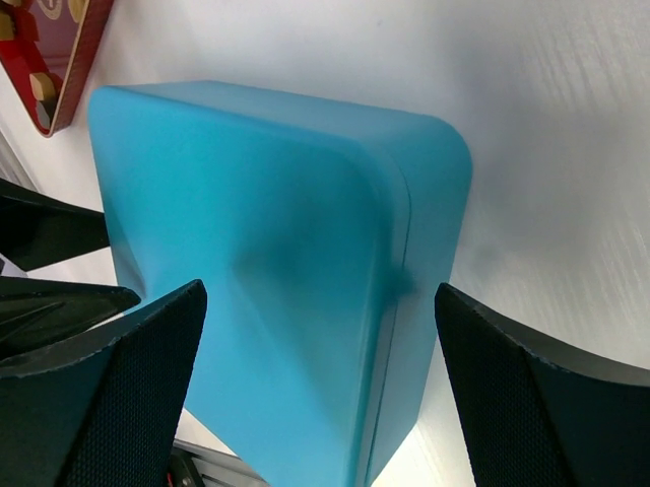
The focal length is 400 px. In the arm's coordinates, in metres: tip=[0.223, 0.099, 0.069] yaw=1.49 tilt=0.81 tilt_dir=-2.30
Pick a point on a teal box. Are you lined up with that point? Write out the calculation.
Teal box: at (315, 210)
Spot straight below the gripper: (319, 291)
Offset right in the image ≈ 0.009 m
Offset up in the image ≈ 0.038 m
Image right, in the arm's axes = (cos(yaw), sin(yaw)) = (cos(1.49), sin(1.49)) = (0.081, 0.997)
Image up, in the arm's axes = (-sin(yaw), cos(yaw)) = (-0.997, 0.081)
Move = offset right × image right + offset up × image up = 0.009 × (0.081, 0.997) + 0.038 × (-0.997, 0.081) = (-0.037, 0.012) m
Goal = tip + move = (0.223, 0.099) + (-0.037, 0.012) = (0.186, 0.111) m
Length of the move = √((-0.037)² + 0.012²) = 0.039 m
Lined up (within 0.02 m)? 0.039 ≥ 0.02, so no
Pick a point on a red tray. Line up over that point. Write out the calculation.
Red tray: at (57, 46)
Spot straight below the gripper: (319, 291)
Offset right in the image ≈ -0.334 m
Offset up in the image ≈ 0.092 m
Image right, in the arm's axes = (cos(yaw), sin(yaw)) = (cos(1.49), sin(1.49)) = (0.081, 0.997)
Image up, in the arm's axes = (-sin(yaw), cos(yaw)) = (-0.997, 0.081)
Move = offset right × image right + offset up × image up = -0.334 × (0.081, 0.997) + 0.092 × (-0.997, 0.081) = (-0.119, -0.326) m
Goal = tip + move = (0.223, 0.099) + (-0.119, -0.326) = (0.104, -0.227) m
Length of the move = √((-0.119)² + (-0.326)²) = 0.347 m
Lined up before the move (within 0.02 m)? 0.347 ≥ 0.02, so no
